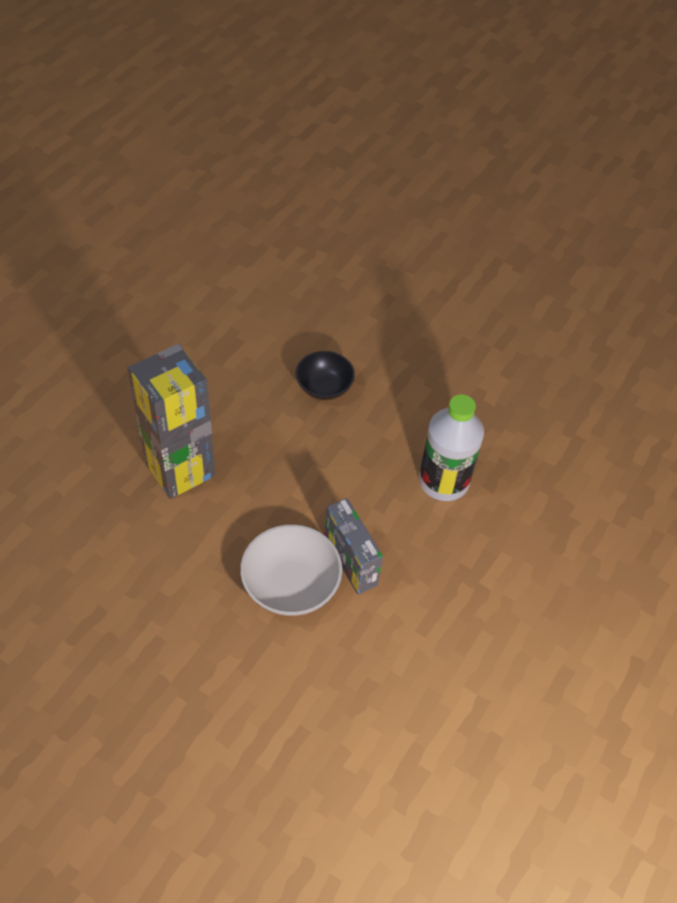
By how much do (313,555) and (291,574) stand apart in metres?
0.04

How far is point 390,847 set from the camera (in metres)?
1.03

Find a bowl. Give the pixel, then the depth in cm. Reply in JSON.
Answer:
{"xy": [324, 375], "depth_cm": 137.3}

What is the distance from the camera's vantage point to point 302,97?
172.7cm

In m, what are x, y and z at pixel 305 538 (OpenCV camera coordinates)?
(-0.040, 0.104, 1.208)

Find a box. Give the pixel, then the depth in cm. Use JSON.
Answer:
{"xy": [353, 546], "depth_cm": 114.2}

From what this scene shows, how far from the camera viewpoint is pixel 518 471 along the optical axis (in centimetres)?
130.3

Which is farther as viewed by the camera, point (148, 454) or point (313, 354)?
point (313, 354)

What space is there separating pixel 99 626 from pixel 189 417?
260 mm

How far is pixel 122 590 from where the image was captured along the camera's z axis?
1177 mm

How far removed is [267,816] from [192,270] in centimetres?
79.1

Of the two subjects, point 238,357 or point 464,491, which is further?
point 238,357

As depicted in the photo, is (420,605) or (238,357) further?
(238,357)

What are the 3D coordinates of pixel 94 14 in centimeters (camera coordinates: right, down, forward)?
(-44.4, -79.5, 183.5)

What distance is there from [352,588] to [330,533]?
0.228 ft

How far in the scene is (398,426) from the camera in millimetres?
1334

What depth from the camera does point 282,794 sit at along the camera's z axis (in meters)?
1.05

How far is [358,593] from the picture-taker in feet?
3.89

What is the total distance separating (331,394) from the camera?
1.35 m
